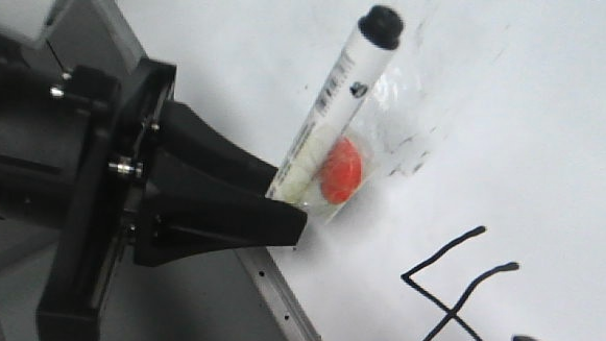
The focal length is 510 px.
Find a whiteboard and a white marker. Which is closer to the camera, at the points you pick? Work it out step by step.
Whiteboard: at (531, 112), depth ≈ 22.0 cm
White marker: at (367, 52), depth ≈ 17.4 cm
Comparison: 17.4 < 22.0
Closer to the camera: white marker
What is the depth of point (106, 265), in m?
0.183
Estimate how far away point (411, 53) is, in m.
0.256
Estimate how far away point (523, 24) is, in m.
0.223
